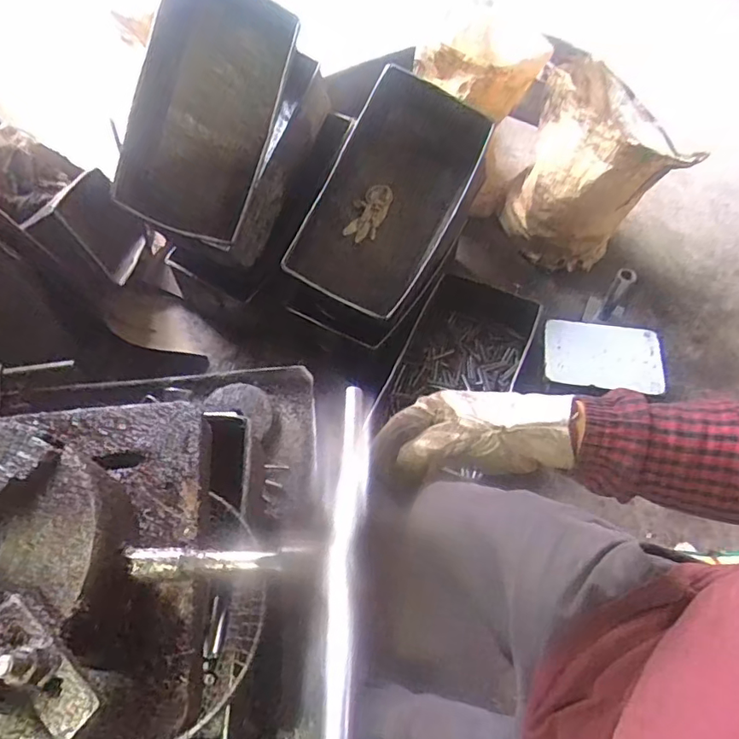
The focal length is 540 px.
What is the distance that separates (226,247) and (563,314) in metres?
0.969

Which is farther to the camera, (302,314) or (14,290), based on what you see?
(302,314)

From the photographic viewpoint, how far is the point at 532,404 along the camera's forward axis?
1.559ft

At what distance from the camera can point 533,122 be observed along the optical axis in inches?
92.70

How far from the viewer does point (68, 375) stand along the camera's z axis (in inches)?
41.80

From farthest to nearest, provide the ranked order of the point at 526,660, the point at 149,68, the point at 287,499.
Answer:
the point at 149,68 > the point at 287,499 > the point at 526,660

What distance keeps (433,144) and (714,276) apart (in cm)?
114.9

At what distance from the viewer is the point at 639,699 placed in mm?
415

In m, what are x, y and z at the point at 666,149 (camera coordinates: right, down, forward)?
(0.724, -0.535, 1.309)

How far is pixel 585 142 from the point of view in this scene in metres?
1.400

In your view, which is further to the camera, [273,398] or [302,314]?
[302,314]

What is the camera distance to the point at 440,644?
1.259 metres

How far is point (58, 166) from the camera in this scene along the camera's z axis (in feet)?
6.614

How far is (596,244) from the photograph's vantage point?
1.732 m

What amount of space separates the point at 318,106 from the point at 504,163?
75.9 centimetres

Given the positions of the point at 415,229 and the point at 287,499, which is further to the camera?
the point at 415,229

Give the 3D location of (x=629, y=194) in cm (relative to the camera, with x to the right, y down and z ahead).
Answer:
(73.1, -49.1, 151.3)

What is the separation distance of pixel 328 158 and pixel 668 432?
5.632ft

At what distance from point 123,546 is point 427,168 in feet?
4.614

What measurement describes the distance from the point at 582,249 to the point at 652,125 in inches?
17.62

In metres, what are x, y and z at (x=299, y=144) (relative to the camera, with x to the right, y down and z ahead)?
(-0.238, -0.761, 1.821)

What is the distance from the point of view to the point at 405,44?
2257 mm

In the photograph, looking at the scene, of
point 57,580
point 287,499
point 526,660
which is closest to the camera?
point 57,580
